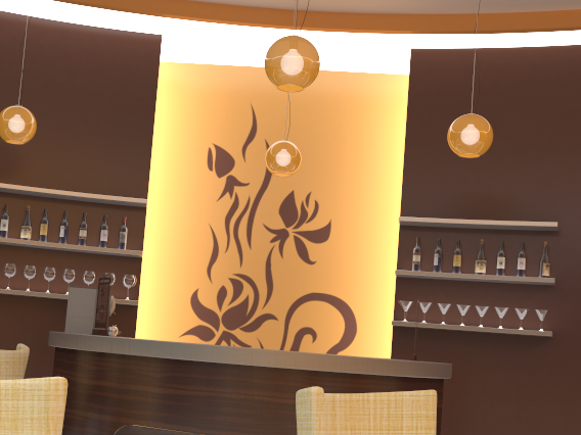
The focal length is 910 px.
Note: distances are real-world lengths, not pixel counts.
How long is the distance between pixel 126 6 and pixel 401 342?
3.67 metres

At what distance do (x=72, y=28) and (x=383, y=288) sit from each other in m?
3.68

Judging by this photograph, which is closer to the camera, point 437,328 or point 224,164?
point 437,328

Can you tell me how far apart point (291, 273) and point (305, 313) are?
41 centimetres

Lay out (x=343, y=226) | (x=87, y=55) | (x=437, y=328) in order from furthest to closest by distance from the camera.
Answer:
(x=343, y=226) > (x=87, y=55) > (x=437, y=328)

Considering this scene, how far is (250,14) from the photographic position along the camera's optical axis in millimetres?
7866

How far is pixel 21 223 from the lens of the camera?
7604 mm

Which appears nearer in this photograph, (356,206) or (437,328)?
(437,328)

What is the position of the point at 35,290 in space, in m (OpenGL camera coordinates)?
(-2.17, -0.62, -7.58)

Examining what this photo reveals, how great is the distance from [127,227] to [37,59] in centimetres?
165

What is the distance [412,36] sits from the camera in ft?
26.3

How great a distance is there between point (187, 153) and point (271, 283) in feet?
4.90

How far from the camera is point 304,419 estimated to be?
2571 mm

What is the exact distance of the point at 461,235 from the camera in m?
7.76

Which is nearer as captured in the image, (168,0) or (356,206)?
(168,0)

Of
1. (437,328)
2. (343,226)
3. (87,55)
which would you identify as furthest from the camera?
(343,226)

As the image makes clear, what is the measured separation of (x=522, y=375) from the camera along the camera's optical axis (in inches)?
294

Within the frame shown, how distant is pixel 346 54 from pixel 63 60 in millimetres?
2593

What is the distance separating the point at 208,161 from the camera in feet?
28.7

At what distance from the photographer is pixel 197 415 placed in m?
5.23

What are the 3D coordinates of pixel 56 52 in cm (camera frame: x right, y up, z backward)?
(-204, 144, -787)

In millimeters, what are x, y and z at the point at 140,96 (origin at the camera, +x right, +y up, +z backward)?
(-1325, 1070, -8009)

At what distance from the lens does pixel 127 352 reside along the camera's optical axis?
537 cm
